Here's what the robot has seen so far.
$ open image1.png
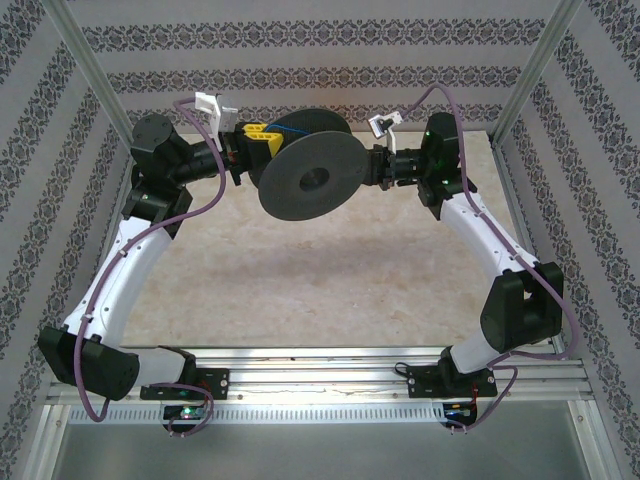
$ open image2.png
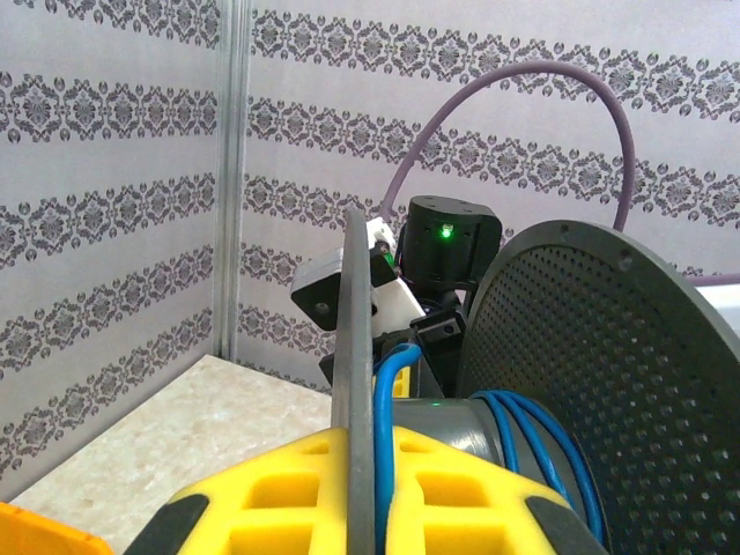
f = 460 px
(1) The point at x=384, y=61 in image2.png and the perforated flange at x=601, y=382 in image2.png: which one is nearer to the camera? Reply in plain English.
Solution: I'd say the perforated flange at x=601, y=382 in image2.png.
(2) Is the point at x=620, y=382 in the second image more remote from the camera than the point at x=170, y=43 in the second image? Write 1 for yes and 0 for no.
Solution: 0
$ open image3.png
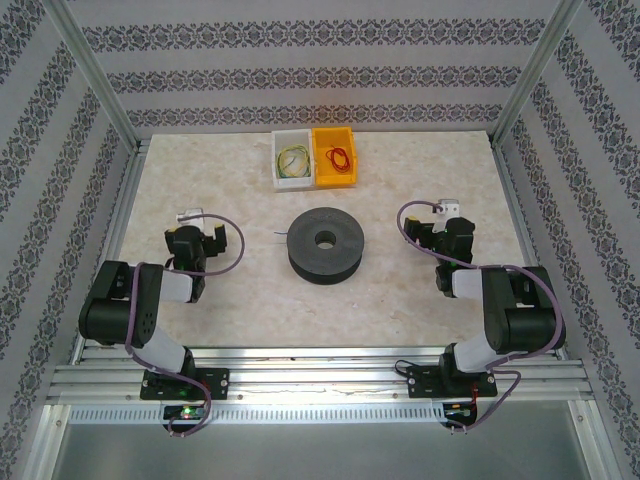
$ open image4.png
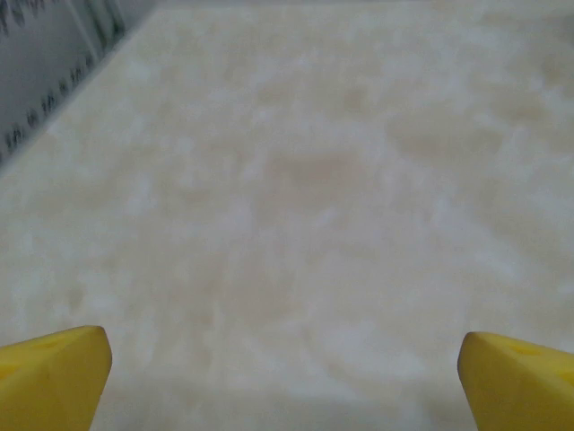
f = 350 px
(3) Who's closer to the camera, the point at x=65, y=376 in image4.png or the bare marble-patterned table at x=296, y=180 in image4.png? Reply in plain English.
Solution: It's the point at x=65, y=376 in image4.png.
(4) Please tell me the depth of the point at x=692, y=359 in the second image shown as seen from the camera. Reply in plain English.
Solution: I'd say 92 millimetres.
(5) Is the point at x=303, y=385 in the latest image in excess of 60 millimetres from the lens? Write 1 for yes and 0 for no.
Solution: 1
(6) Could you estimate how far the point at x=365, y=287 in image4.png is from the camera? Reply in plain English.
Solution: The camera is 167 millimetres from the point at x=365, y=287 in image4.png.
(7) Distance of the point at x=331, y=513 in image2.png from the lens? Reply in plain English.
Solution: The camera is 60 millimetres from the point at x=331, y=513 in image2.png.
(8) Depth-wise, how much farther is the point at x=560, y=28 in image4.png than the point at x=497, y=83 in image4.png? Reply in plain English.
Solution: Looks like 41 millimetres.
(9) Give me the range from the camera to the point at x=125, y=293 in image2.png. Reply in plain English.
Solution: Its depth is about 685 millimetres.
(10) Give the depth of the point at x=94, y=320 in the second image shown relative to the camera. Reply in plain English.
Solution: Close to 641 millimetres.
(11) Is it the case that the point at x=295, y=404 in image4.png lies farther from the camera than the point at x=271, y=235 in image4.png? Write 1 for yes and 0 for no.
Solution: 0
